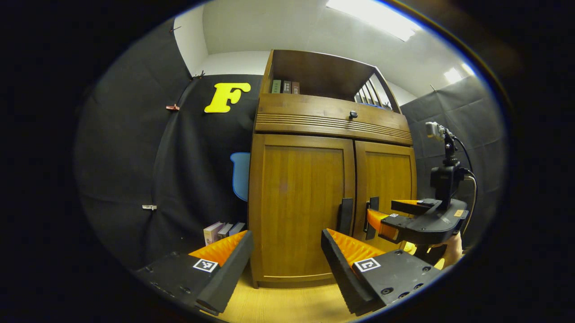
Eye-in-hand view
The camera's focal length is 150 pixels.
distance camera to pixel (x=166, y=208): 58.9 cm.
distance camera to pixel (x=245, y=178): 77.6 cm.
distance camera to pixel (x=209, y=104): 80.4 cm.
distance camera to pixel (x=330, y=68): 62.6 cm.
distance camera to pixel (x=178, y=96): 71.2 cm.
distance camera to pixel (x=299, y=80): 76.3 cm.
